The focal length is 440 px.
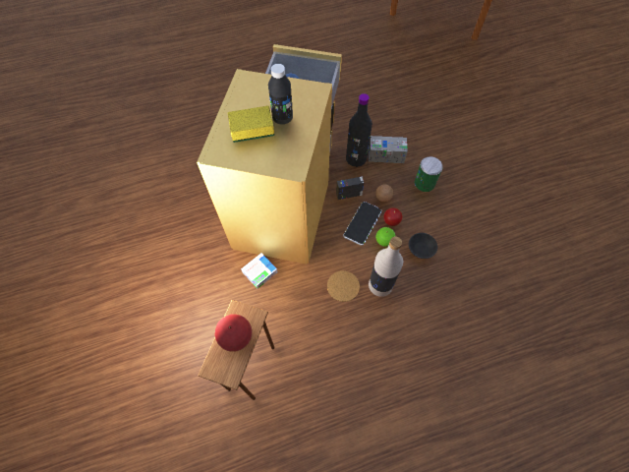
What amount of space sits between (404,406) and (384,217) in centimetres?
58.2

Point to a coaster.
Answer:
(343,286)

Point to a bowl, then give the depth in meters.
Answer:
(423,245), 1.425 meters

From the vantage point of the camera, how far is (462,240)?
4.716 feet

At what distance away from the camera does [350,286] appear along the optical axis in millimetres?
1360

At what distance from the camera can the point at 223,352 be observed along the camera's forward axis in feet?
3.203

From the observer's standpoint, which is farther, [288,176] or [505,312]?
[505,312]

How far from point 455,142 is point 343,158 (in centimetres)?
42.8

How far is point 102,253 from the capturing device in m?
1.423

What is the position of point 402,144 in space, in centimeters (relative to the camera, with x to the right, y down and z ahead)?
(31.1, -32.5, 153.8)

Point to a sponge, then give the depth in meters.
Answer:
(251,124), 1.025 meters

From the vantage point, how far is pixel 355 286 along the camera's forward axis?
1360 millimetres

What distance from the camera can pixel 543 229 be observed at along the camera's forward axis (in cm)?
145.4

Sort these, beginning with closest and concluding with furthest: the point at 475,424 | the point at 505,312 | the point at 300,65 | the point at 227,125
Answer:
the point at 227,125, the point at 475,424, the point at 505,312, the point at 300,65

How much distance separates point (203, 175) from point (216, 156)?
2.51 inches

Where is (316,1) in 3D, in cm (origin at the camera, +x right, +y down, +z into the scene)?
(1.1, -108.6, 201.6)

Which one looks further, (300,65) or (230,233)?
(300,65)

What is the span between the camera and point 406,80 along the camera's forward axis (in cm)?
177.8

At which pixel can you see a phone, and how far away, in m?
(362, 223), 1.459 m

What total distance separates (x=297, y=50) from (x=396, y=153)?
48.2 cm

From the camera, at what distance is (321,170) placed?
127.5 centimetres
